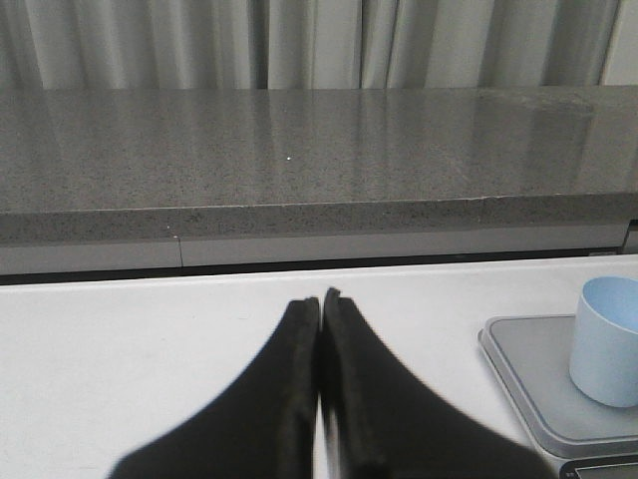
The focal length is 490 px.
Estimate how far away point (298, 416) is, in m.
0.072
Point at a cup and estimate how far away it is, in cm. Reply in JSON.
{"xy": [603, 359], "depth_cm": 37.8}
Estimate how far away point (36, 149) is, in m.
0.739
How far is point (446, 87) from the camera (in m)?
1.212
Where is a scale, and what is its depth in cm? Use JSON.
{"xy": [585, 438], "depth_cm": 36.6}
